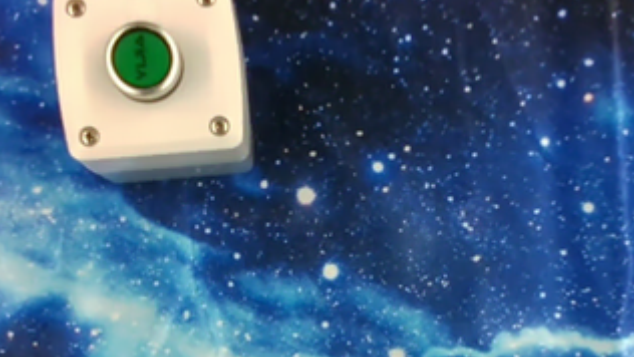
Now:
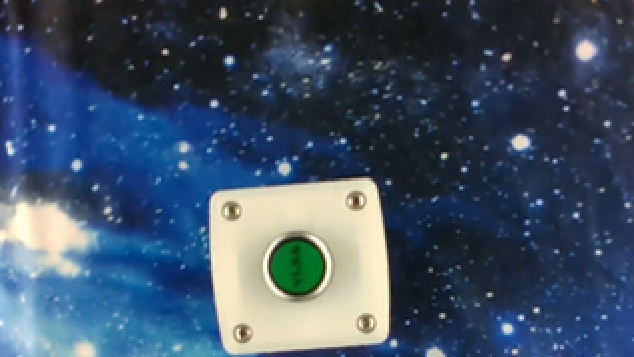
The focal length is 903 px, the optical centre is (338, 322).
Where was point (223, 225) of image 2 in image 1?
[68, 23]
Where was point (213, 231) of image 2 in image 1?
[58, 31]
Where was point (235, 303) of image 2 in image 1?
[82, 108]
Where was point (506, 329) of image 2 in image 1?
[377, 168]
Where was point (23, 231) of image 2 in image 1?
out of view
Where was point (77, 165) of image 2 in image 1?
out of view
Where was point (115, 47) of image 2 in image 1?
out of view
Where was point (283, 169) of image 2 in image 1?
hidden
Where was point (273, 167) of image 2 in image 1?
hidden
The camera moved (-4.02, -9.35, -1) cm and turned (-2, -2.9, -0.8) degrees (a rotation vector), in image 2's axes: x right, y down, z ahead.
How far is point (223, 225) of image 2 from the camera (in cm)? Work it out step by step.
Match in image 1: (68, 23)
Lens distortion: small
Corrected for the turn = (68, 23) rotated by (2, 2.9, 0.8) degrees = (119, -11)
Shift in y = -11 − 225 = -236 px
Pixels from centre = -11 − 322 = -333 px
Depth = (focal length × move down − pixels from centre × move ahead) / shift = (903 × (-9.35) − (-333) × (-1)) / (-236) = (-8443.05 − 333) / (-236) = -8776.05 / (-236) = 37.2 cm
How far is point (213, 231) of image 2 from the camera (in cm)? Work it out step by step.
Match in image 1: (58, 31)
Lens distortion: small
Corrected for the turn = (58, 31) rotated by (2, 2.9, 0.8) degrees = (109, -3)
Shift in y = -3 − 231 = -234 px
Pixels from centre = -3 − 322 = -325 px
Depth = (focal length × move down − pixels from centre × move ahead) / shift = (903 × (-9.35) − (-325) × (-1)) / (-234) = (-8443.05 − 325) / (-234) = -8768.05 / (-234) = 37.5 cm
